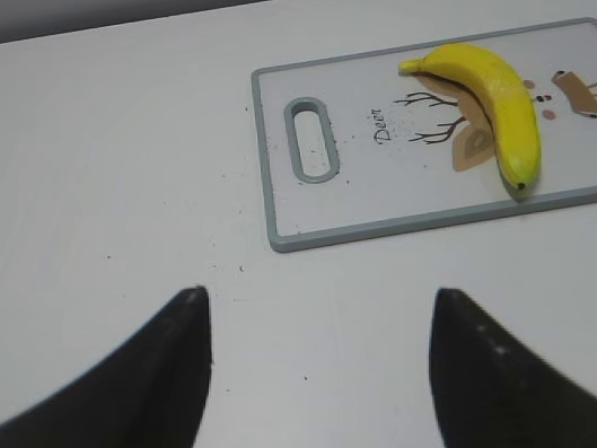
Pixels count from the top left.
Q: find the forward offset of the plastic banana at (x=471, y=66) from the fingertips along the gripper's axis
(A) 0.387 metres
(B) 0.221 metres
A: A
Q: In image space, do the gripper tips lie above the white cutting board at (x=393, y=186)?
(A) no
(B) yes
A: A
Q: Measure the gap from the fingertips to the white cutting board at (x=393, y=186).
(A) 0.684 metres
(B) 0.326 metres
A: B
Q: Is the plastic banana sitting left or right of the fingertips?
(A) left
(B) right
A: B
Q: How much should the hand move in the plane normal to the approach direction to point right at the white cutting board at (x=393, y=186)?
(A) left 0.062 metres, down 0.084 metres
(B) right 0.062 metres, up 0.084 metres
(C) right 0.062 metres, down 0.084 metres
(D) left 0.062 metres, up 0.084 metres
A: C
